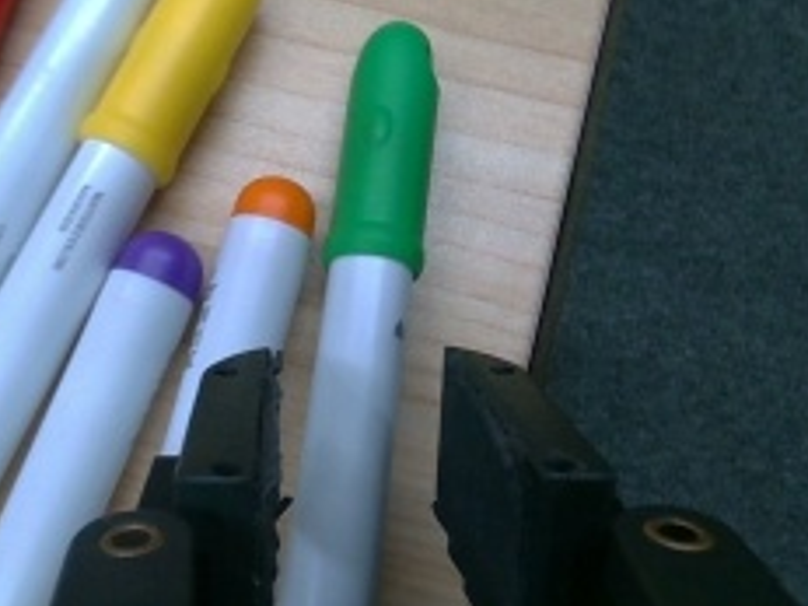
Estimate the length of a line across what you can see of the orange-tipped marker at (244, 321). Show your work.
True size ≈ 1.4 cm
Opposite edges: (205, 310), (285, 334)
Size in pixels = √((285 − 205)² + (334 − 310)²) = 84 px
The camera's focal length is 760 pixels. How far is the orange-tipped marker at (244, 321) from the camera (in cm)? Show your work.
Depth = focal length × true size / size in pixels = 760 × 1.4 / 84 = 12.7 cm
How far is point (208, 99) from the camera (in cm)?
14.0
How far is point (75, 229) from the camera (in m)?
0.129
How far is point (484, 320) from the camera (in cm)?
14.1
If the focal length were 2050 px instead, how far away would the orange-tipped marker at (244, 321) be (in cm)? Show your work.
Depth = focal length × true size / size in pixels = 2050 × 1.4 / 84 = 34.2 cm
